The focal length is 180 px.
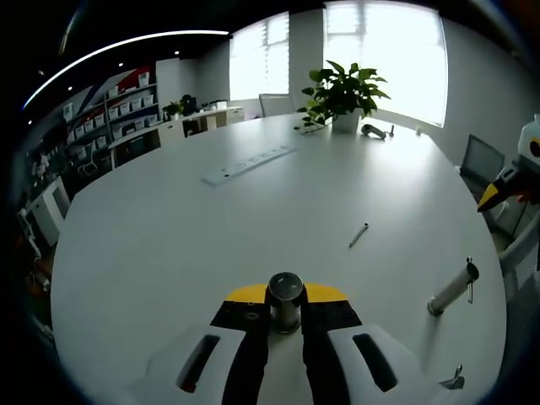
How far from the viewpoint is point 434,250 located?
0.597 feet

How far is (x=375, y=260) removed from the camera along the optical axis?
0.182 metres

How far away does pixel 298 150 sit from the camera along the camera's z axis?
493 millimetres

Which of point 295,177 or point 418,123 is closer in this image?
point 295,177

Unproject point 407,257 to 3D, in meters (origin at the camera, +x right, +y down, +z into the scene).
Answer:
(0.156, 0.064, 0.179)

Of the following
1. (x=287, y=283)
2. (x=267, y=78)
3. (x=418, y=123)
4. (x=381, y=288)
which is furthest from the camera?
(x=267, y=78)

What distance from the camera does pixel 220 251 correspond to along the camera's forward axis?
19.7 centimetres

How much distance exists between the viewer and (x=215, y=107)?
2.967 metres

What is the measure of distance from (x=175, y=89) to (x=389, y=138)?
16.710 ft

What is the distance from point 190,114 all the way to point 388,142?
3286 mm

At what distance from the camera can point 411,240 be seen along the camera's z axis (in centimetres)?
20.2

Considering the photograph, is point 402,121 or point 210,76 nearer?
point 402,121

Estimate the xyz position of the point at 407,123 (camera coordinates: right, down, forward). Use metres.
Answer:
(1.594, -1.063, 1.691)

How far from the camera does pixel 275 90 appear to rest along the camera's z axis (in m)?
2.765

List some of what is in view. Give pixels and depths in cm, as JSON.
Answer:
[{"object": "upright metal pin", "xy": [285, 297], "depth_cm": 9.3}]

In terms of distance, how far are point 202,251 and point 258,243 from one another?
6.9cm

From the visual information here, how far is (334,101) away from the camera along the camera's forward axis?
662mm

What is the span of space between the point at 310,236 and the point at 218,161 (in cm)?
33.1
